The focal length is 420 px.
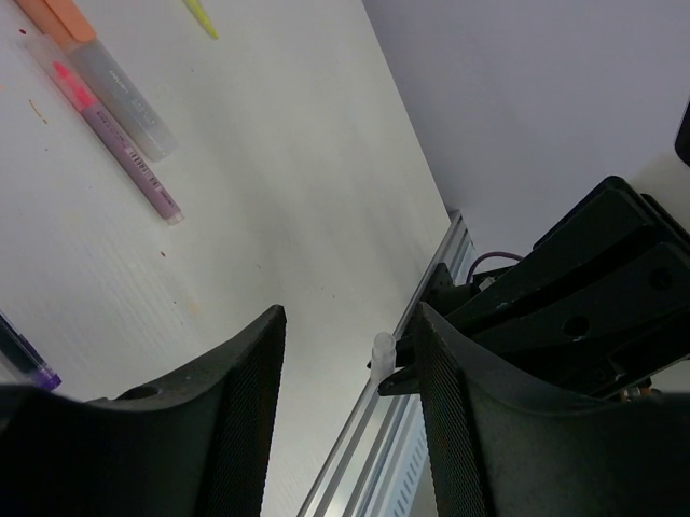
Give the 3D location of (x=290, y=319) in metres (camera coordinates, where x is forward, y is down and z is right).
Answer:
(0.346, 0.048, -0.049)

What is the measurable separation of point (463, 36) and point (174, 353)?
67.4 centimetres

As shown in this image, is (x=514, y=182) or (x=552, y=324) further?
(x=514, y=182)

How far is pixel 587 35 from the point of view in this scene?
2.053 feet

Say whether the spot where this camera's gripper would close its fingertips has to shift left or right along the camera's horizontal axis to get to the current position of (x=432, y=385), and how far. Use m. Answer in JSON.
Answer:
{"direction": "right", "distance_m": 0.022}

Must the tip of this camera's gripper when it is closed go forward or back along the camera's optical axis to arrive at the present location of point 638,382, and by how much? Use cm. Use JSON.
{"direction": "forward", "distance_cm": 3.0}

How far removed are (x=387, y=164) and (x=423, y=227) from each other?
118 millimetres

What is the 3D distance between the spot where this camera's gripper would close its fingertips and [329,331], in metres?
0.241

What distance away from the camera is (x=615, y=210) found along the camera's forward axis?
0.162 m

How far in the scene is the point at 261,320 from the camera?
12.8 cm

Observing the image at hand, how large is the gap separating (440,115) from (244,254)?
0.561 m

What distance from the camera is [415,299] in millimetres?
557

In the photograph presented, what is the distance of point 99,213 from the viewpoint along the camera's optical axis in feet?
0.767

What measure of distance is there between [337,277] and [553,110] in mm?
509

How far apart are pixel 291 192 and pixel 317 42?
22.9 cm

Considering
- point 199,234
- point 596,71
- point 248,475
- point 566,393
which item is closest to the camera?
point 566,393

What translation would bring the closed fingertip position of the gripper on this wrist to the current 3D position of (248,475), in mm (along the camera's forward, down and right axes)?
(-54, 30, -22)

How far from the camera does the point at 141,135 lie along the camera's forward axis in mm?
259

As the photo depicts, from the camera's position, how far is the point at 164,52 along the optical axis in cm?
30.0

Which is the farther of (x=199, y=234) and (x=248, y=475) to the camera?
(x=199, y=234)

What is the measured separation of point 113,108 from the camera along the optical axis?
0.816ft

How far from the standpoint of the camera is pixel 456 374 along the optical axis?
86 millimetres

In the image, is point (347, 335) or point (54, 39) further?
point (347, 335)

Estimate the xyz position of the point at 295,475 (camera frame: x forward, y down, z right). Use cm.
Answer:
(31.0, 15.9, -4.1)

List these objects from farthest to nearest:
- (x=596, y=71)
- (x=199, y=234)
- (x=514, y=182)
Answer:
(x=514, y=182) → (x=596, y=71) → (x=199, y=234)

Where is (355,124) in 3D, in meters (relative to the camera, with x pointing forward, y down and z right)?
(0.535, -0.173, 0.005)

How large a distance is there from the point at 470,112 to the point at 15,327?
0.717 m
